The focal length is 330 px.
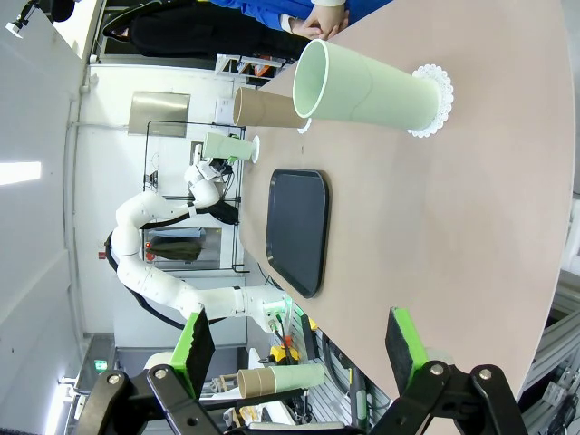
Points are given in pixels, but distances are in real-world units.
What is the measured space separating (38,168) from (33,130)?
410mm

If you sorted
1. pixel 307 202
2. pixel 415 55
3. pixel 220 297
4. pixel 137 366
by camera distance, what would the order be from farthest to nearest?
pixel 137 366, pixel 220 297, pixel 307 202, pixel 415 55

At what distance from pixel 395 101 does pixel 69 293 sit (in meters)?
4.62

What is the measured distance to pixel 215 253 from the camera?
14.989 ft

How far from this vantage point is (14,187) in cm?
210.8

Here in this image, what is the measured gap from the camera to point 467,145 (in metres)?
0.32

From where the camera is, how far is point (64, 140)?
3.29 meters

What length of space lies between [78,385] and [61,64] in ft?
12.61

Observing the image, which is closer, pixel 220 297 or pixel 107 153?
pixel 220 297

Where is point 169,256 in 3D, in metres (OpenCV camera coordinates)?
(-1.577, 0.391, 4.045)

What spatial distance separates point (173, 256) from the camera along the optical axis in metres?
4.07

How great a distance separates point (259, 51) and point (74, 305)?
3.85 m

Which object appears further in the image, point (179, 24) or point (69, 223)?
point (69, 223)

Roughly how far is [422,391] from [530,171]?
260 mm

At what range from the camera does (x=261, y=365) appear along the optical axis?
1.31 metres

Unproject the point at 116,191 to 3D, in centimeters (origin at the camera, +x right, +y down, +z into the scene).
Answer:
(-231.5, -46.3, 393.1)

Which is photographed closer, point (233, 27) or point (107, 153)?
point (233, 27)

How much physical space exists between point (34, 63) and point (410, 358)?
343.3 centimetres

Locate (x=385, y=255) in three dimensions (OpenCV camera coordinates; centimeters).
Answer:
(13.4, 4.1, 45.5)

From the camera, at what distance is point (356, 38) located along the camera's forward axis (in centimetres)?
51.4

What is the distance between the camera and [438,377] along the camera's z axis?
0.09m

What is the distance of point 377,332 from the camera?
464 mm

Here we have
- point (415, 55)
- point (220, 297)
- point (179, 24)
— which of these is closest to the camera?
point (415, 55)
